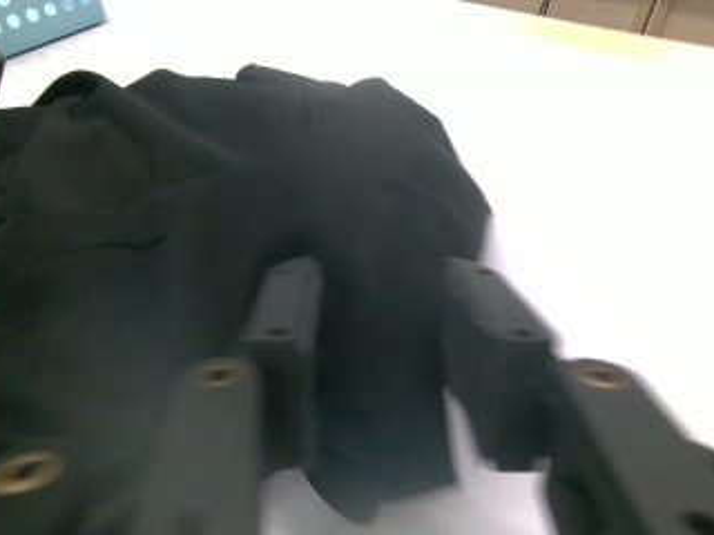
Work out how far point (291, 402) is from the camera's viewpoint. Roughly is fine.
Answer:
about 7 centimetres
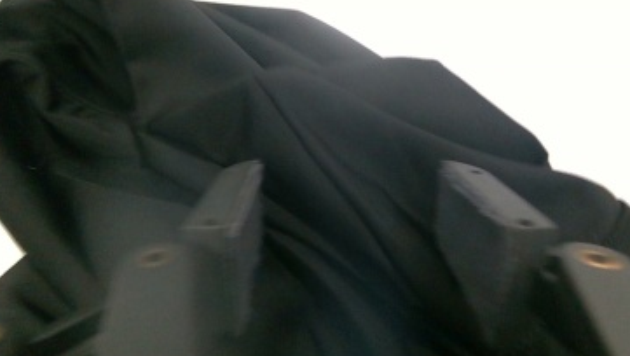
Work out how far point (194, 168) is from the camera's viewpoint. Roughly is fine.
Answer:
about 12 centimetres
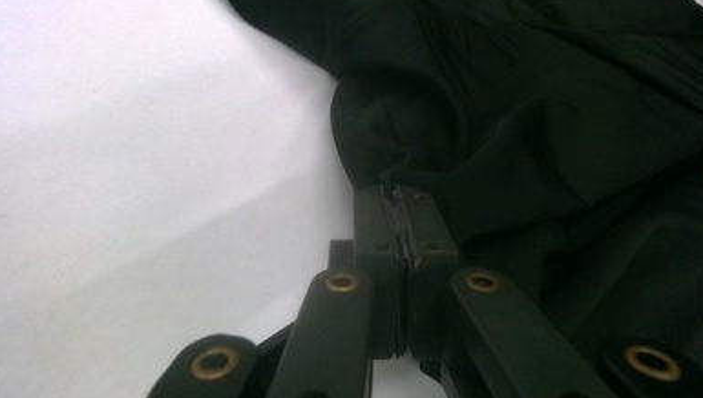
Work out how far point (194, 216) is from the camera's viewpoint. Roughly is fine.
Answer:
about 13 centimetres
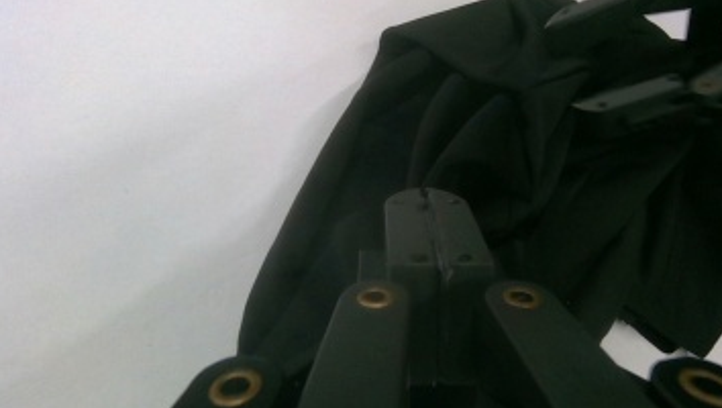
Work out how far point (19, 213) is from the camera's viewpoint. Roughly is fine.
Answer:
about 16 centimetres
